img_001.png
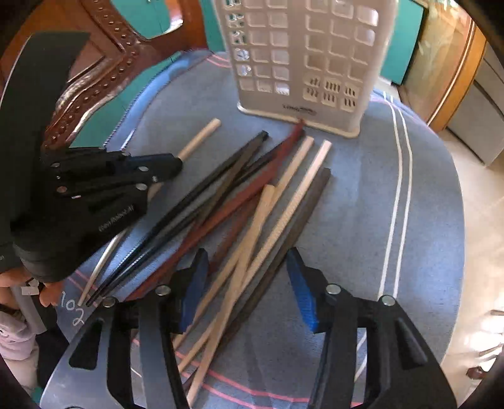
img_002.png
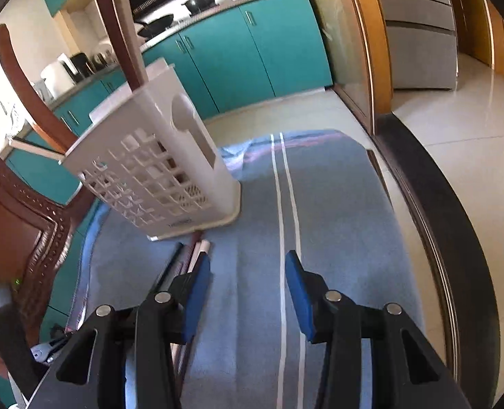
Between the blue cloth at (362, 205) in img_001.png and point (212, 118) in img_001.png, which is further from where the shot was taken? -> point (212, 118) in img_001.png
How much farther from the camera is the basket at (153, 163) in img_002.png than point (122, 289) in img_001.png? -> 3.9 centimeters
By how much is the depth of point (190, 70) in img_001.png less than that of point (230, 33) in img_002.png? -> 76.4 centimeters
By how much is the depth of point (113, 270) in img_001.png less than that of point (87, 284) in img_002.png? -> 9.9 centimeters
